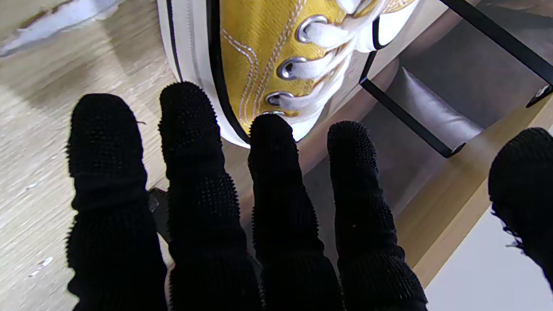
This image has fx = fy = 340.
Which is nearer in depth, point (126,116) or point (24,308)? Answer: Point (126,116)
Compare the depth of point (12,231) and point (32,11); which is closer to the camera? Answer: Point (32,11)
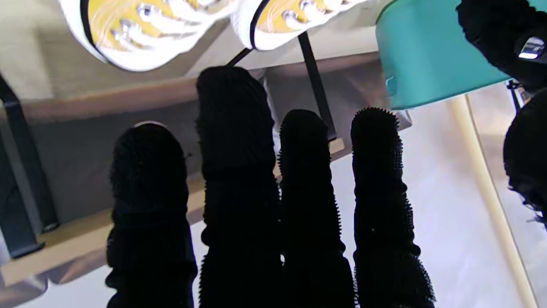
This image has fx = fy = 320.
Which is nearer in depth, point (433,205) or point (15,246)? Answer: Point (15,246)
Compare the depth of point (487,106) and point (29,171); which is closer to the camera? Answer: Point (29,171)
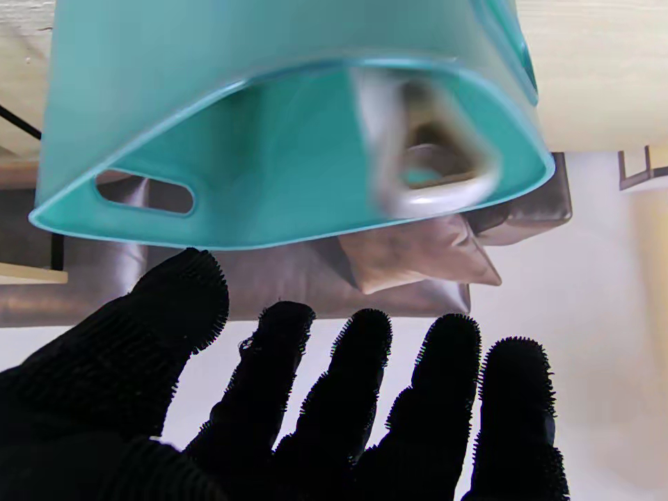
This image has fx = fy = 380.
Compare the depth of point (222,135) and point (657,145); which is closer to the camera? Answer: Point (222,135)
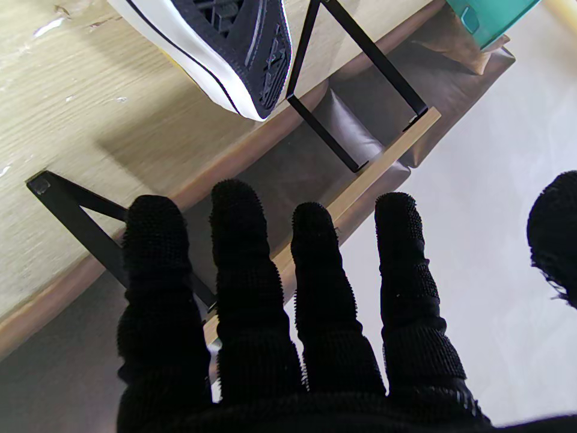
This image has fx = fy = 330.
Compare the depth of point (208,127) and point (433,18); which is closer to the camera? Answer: Point (208,127)
